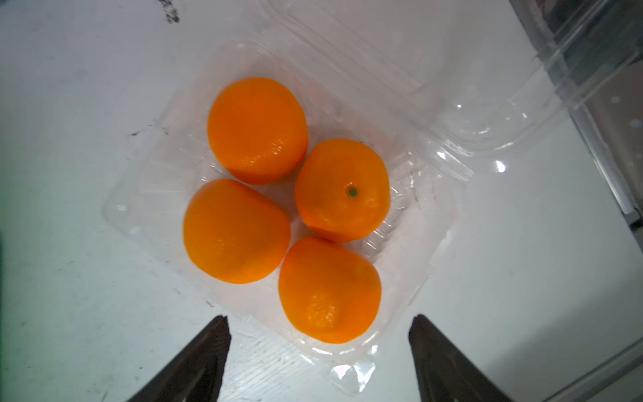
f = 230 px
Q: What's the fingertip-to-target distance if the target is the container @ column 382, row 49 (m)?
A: Approx. 0.225 m.
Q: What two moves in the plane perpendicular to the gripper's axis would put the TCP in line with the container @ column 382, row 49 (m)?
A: Right: 0.058 m; up: 0.111 m.
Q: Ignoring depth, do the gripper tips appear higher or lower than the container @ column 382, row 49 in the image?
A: Lower.
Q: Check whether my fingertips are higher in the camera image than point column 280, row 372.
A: Yes.
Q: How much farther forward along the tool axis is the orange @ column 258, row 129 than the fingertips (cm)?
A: Approx. 9.4 cm.
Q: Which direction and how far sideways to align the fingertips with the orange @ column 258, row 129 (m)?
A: Left: 0.044 m.
